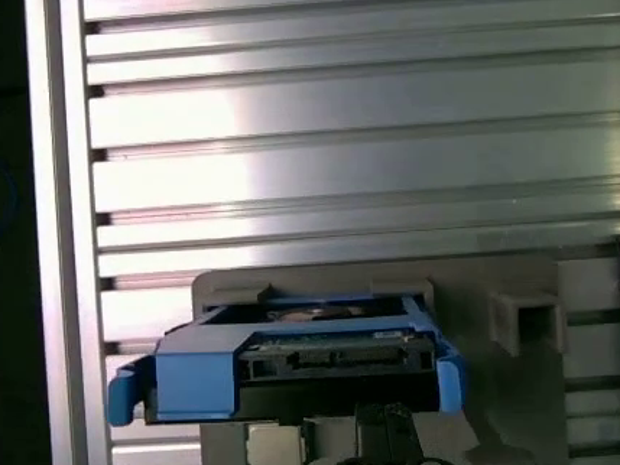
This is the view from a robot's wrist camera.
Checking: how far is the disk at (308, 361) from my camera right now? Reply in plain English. I'd say 19.6cm.
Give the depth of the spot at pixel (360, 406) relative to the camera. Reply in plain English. The camera is 16.1cm from the spot at pixel (360, 406).
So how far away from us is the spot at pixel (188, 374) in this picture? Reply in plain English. 19.5cm.
